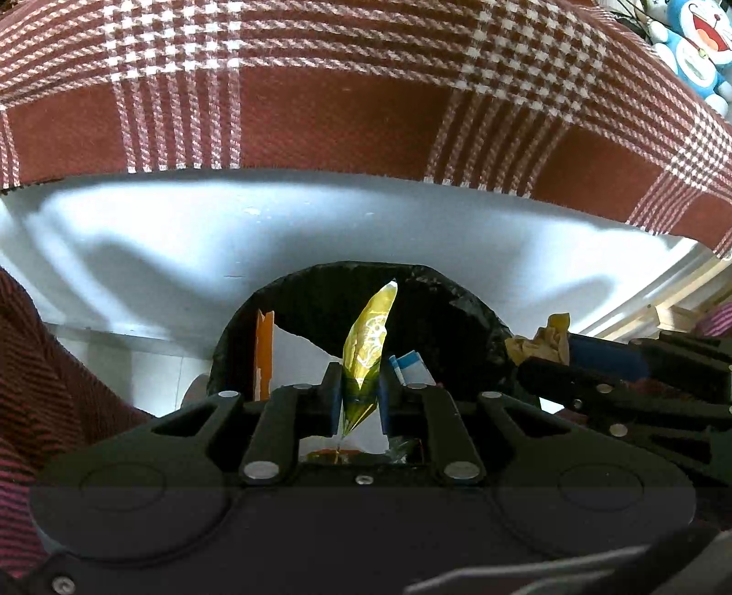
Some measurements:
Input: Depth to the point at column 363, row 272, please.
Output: about 33 cm
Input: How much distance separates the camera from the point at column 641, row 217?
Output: about 24 cm
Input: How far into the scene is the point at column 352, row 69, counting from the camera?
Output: about 16 cm
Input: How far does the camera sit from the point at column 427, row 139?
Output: about 20 cm
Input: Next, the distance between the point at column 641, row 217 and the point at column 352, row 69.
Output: about 29 cm
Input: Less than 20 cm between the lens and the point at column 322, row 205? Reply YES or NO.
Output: NO
